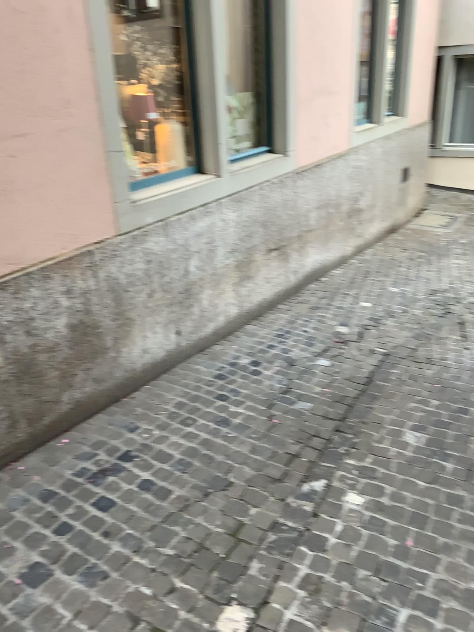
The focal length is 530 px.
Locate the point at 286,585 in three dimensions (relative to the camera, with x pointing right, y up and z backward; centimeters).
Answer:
(18, -101, -192)

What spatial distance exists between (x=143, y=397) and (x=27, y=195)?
138 centimetres

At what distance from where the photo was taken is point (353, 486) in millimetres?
2445

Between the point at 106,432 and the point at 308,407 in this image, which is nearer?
the point at 106,432

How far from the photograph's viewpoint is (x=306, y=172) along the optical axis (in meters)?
4.68

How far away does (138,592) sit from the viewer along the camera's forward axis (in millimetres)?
1882

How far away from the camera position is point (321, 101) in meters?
4.73

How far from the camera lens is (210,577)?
195cm

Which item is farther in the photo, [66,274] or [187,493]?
[66,274]

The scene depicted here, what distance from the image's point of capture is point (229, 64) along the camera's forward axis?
13.6 ft

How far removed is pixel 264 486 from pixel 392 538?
0.60 metres

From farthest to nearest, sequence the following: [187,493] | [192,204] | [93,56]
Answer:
1. [192,204]
2. [93,56]
3. [187,493]

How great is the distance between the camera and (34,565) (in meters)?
1.98

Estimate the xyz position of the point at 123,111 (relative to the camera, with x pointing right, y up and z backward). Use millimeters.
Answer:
(-670, 1179, -3139)

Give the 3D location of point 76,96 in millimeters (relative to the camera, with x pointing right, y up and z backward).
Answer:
(-758, 1012, -2508)

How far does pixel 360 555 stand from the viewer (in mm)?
2051

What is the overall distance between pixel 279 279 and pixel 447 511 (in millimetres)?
2573

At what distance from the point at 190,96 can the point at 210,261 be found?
1138 mm

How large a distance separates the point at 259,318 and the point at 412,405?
155 centimetres

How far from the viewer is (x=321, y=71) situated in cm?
462

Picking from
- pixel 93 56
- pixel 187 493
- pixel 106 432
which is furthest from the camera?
pixel 106 432

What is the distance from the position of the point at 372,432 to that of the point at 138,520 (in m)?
1.36

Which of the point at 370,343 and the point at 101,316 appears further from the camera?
the point at 370,343
